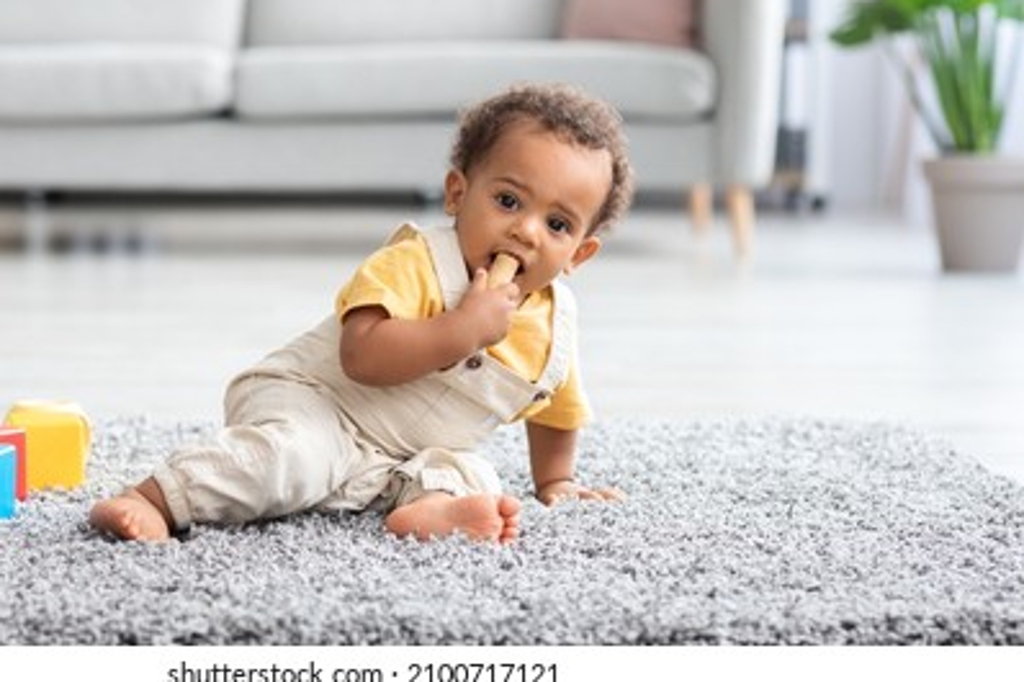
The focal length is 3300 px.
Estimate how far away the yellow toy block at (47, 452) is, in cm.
285.3
